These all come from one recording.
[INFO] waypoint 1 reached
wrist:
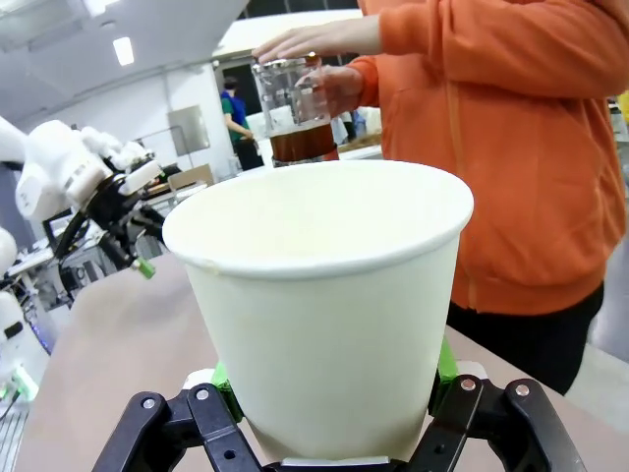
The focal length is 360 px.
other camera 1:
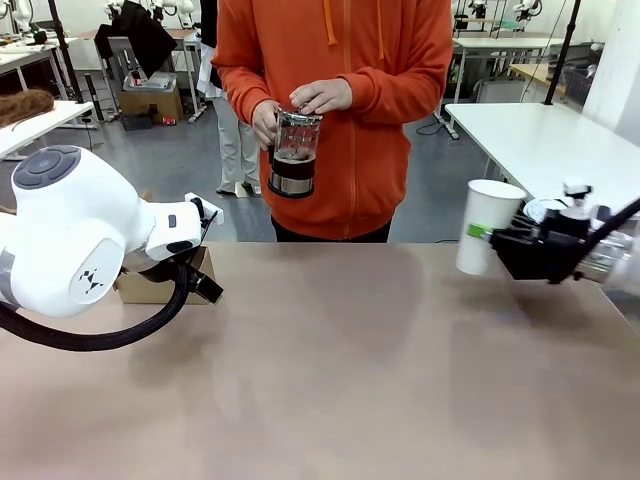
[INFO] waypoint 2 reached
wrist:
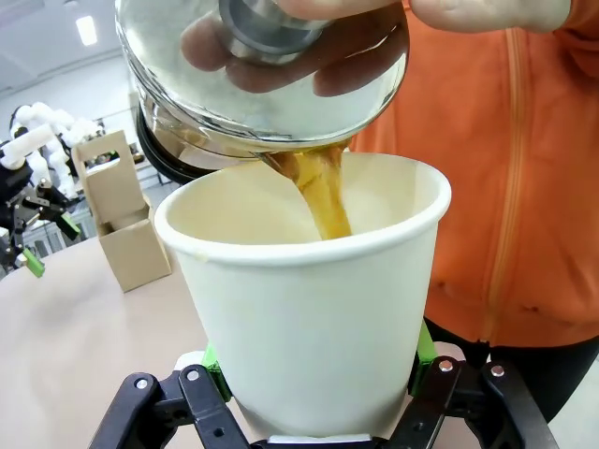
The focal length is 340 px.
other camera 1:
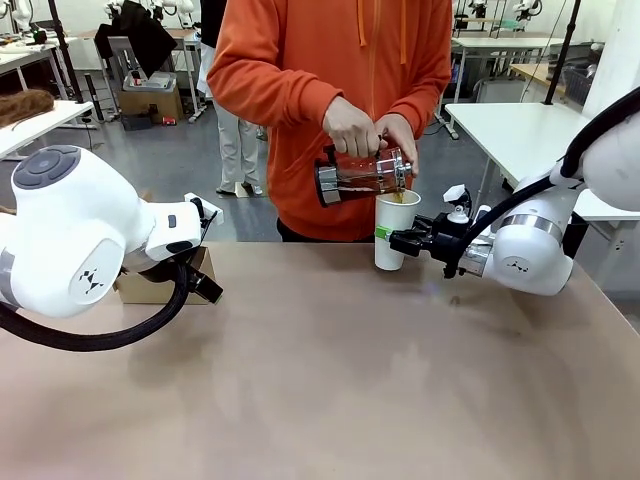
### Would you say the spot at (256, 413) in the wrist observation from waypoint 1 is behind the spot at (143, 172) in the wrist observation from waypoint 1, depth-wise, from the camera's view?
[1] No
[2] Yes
[1] No

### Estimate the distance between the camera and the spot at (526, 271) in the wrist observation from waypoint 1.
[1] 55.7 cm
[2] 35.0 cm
[2] 35.0 cm

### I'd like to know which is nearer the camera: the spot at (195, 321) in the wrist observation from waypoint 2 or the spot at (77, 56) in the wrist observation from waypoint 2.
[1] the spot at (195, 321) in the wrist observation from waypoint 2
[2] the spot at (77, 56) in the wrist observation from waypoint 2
[1] the spot at (195, 321) in the wrist observation from waypoint 2

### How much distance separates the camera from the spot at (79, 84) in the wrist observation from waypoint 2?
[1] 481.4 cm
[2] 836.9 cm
[1] 481.4 cm

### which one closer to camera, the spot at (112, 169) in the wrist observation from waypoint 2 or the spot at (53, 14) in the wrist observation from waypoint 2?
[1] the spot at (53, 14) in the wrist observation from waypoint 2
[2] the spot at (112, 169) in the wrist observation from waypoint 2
[2] the spot at (112, 169) in the wrist observation from waypoint 2

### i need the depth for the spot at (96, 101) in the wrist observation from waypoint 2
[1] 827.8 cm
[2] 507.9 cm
[2] 507.9 cm

